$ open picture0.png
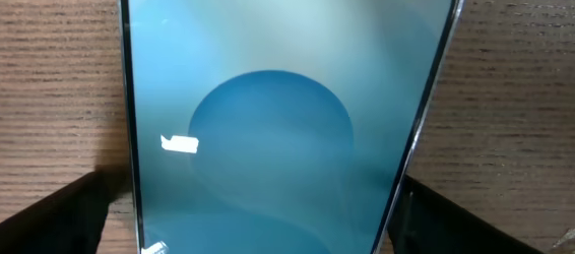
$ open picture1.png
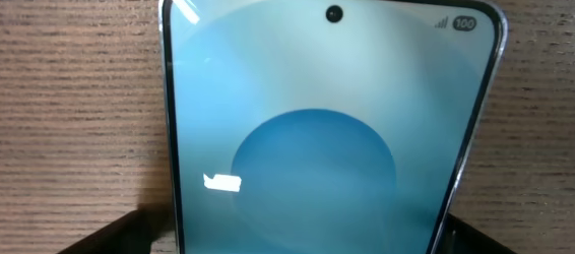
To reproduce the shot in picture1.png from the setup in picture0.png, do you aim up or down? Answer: up
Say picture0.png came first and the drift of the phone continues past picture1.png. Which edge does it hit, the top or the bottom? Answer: the bottom
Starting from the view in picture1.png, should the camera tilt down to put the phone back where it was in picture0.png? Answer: yes
